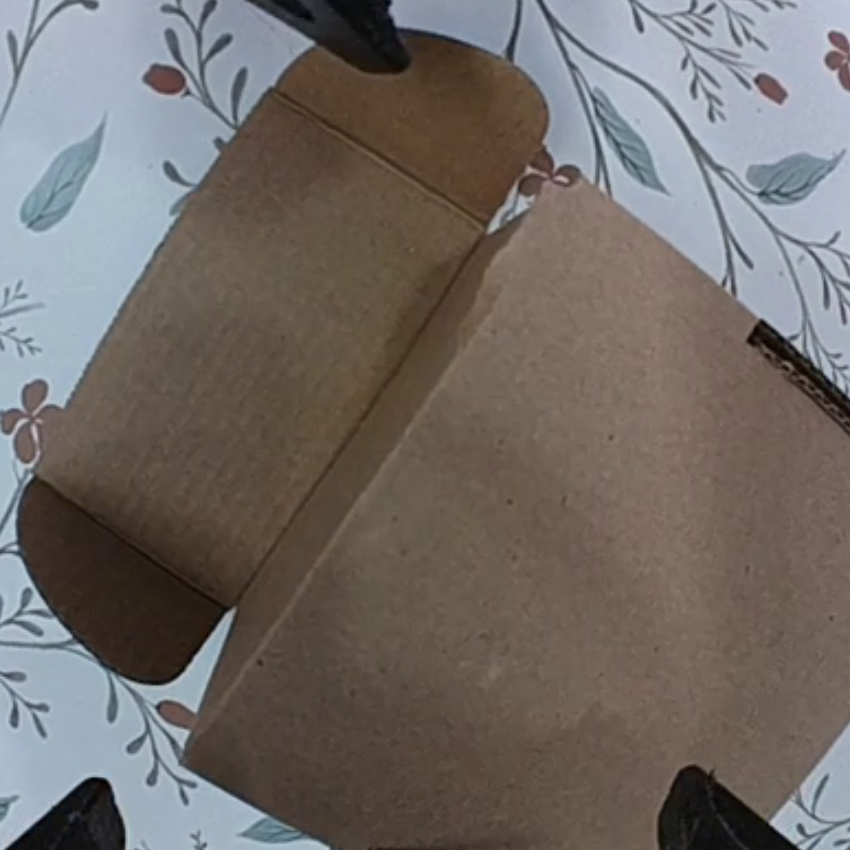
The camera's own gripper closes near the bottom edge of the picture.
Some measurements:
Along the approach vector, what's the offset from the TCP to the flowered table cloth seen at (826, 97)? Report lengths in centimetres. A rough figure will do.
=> Approx. 12 cm
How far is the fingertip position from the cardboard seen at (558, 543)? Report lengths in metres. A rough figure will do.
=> Approx. 0.05 m
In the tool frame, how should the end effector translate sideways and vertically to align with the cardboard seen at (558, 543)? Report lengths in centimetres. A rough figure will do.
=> Right by 2 cm, then up by 3 cm
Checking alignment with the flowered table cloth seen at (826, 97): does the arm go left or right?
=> Right
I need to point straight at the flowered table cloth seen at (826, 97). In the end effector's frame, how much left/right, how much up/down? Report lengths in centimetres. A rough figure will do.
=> Right by 11 cm, then up by 10 cm
